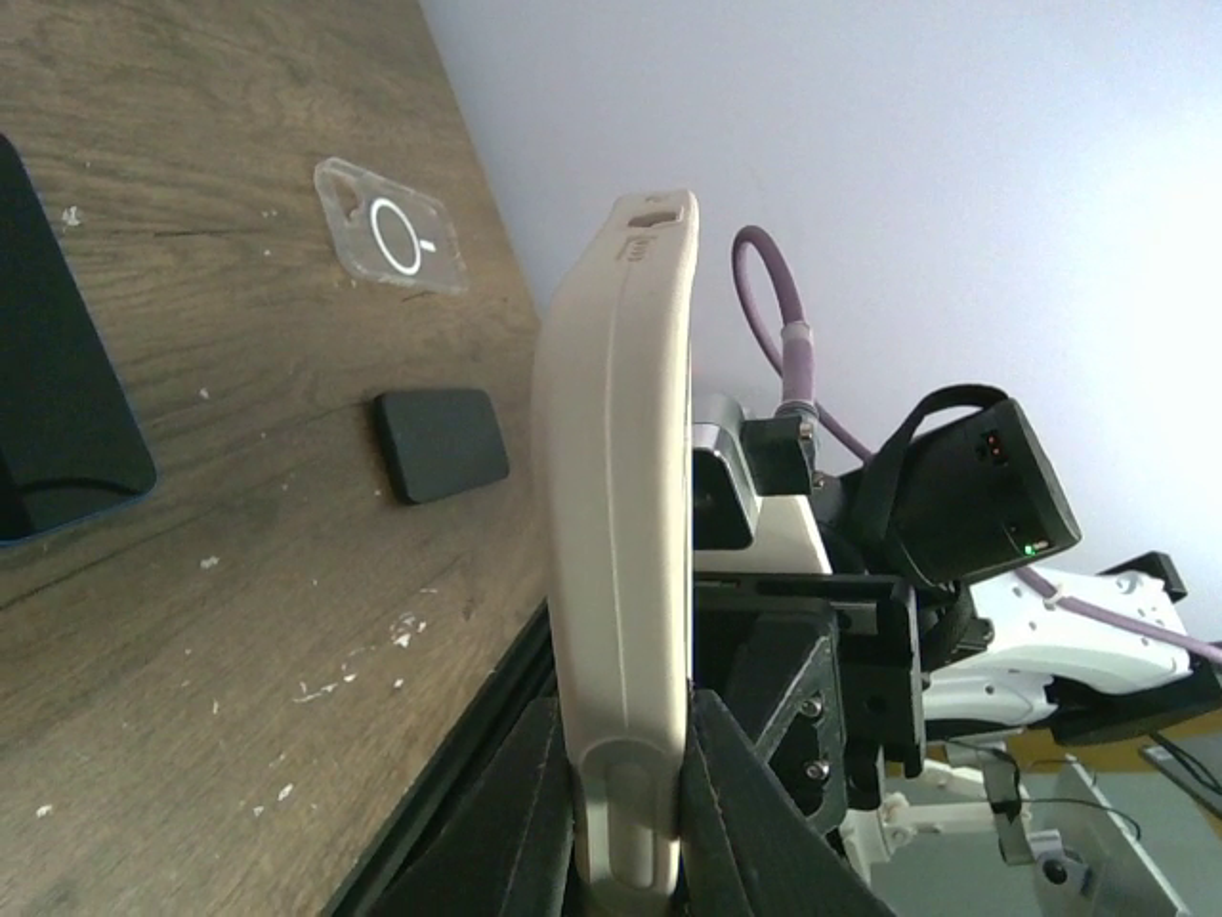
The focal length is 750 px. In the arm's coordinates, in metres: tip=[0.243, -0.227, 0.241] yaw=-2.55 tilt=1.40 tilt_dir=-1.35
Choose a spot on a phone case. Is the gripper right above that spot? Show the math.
Phone case: at (615, 478)
Spot straight below the gripper: left of the image
Error right in the image ~ -0.041 m (measured parallel to the ground, though from here the point appears right of the landing spot)
Error up in the image ~ 0.003 m
Image right, in the arm's axes = (cos(yaw), sin(yaw)) = (cos(-2.55), sin(-2.55)) = (-0.830, -0.558)
Image up, in the arm's axes = (-sin(yaw), cos(yaw)) = (0.558, -0.830)
Move = error right * image right + error up * image up = -0.041 * (-0.830, -0.558) + 0.003 * (0.558, -0.830) = (0.036, 0.020) m
New position = tip + move = (0.243, -0.227) + (0.036, 0.020) = (0.279, -0.207) m
Length of the move = sqrt(0.036**2 + 0.020**2) = 0.041 m
Lined up (within 0.02 m)? 0.041 >= 0.02, so no
